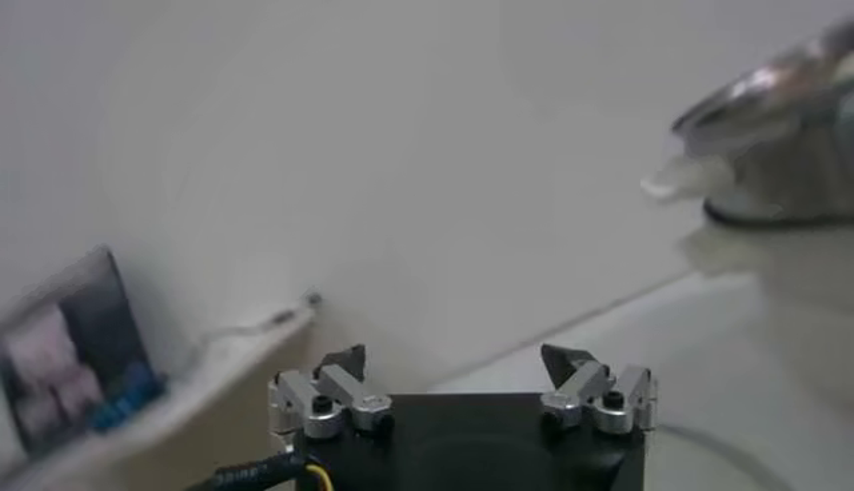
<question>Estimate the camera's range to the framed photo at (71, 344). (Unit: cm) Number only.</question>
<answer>73.4</answer>
